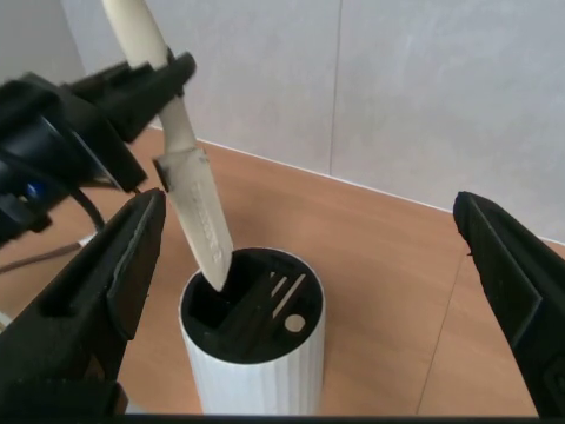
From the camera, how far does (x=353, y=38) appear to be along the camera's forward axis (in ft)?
2.28

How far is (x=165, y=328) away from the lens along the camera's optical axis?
619 mm

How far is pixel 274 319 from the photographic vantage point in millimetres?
392

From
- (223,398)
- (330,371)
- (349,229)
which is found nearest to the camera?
(223,398)

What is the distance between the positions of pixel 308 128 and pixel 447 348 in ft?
1.68

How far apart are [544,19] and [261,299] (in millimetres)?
568

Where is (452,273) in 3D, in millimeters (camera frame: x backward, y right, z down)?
(-702, 311, 113)

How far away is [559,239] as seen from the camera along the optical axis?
2.399 feet

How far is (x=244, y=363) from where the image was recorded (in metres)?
0.35

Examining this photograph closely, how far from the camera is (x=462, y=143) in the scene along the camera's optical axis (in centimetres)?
71.0

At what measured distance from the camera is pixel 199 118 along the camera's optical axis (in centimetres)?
98.9

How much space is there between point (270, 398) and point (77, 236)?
603 millimetres

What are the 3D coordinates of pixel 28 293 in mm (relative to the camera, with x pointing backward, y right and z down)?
(-677, -449, 145)

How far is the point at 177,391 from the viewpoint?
21.16 inches

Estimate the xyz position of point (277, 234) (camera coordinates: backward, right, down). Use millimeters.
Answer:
(-789, -12, 47)

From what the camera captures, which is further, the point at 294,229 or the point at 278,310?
the point at 294,229

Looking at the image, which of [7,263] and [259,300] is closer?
[259,300]

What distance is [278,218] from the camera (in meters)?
0.83

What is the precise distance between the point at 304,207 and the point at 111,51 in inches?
26.12

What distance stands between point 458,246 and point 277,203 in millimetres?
386

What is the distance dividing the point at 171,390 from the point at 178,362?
0.140 ft

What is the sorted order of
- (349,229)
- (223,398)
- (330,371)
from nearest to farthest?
(223,398)
(330,371)
(349,229)
